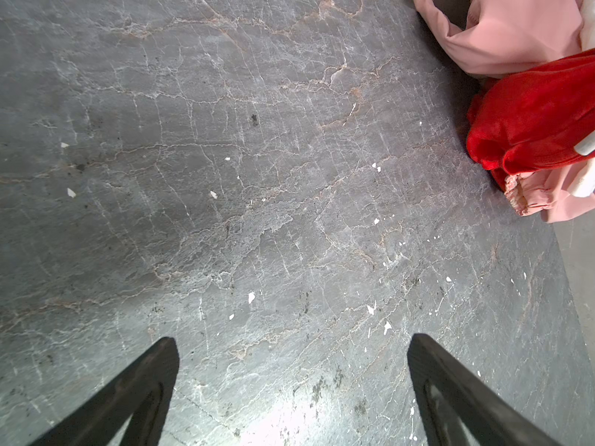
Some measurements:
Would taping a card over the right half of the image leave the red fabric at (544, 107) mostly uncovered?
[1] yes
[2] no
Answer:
2
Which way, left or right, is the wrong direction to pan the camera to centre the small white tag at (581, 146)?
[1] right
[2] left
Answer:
2
